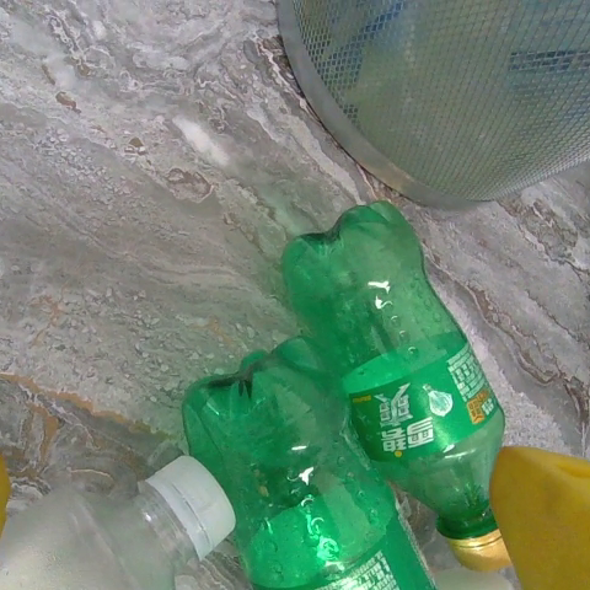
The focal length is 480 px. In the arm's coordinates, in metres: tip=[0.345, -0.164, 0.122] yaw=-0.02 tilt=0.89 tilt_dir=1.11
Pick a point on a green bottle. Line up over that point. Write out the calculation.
Green bottle: at (428, 417)
Where the gripper would land: (119, 469)
Error right in the image ≈ 0.103 m
Error up in the image ≈ 0.018 m
Image right, in the arm's axes = (cos(yaw), sin(yaw)) = (cos(-0.02), sin(-0.02)) = (1.000, -0.020)
Image up, in the arm's axes = (-sin(yaw), cos(yaw)) = (0.020, 1.000)
Move = error right × image right + error up × image up = 0.103 × (1.000, -0.020) + 0.018 × (0.020, 1.000) = (0.103, 0.016) m
Goal = tip + move = (0.345, -0.164) + (0.103, 0.016) = (0.448, -0.148) m
Distance to move = √(0.103² + 0.016²) = 0.104 m
Lined up before moving (within 0.02 m)? 0.104 ≥ 0.02, so no
